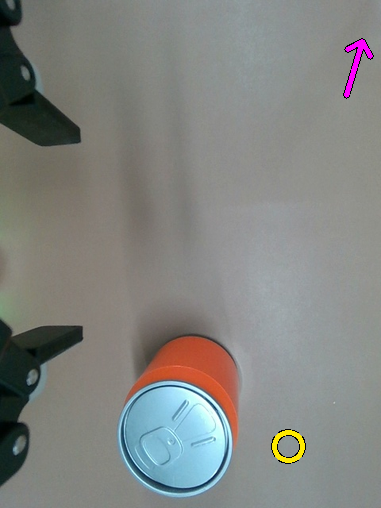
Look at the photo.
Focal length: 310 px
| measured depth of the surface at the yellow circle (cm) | 59.7 |
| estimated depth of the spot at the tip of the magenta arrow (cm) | 56.9 |
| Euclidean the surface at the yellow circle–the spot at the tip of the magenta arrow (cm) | 78.5 |
